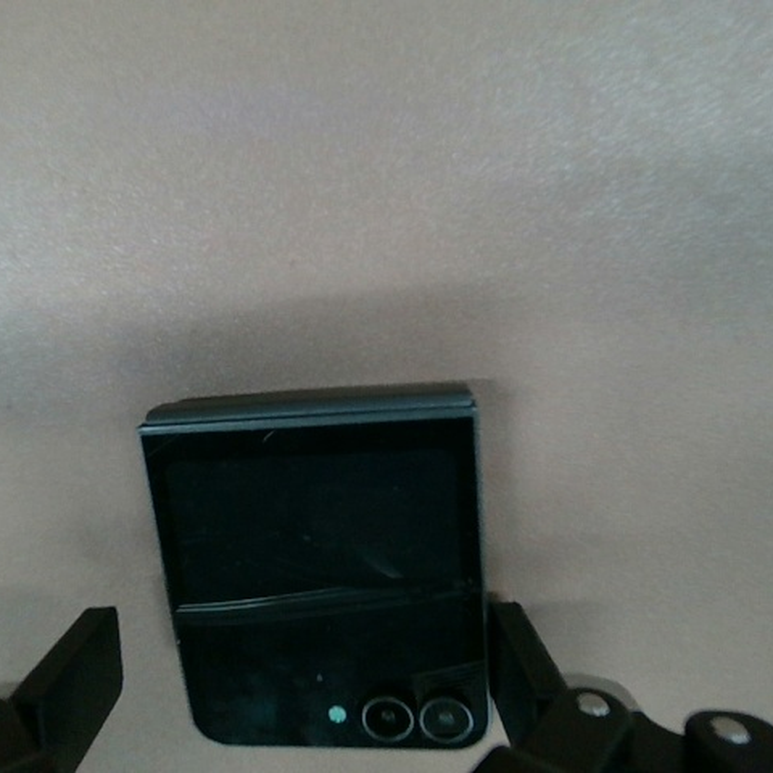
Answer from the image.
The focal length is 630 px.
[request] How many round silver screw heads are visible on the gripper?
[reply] There are two silver screw heads visible.
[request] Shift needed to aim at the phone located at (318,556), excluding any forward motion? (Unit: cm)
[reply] 0.5 centimetres to the right; 2.8 centimetres up
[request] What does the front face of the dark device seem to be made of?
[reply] It seems to be made of shiny black glass.
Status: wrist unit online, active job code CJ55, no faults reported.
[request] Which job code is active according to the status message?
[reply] CJ55
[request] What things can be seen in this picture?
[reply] A folded phone, gripper fingers, a plain pale surface
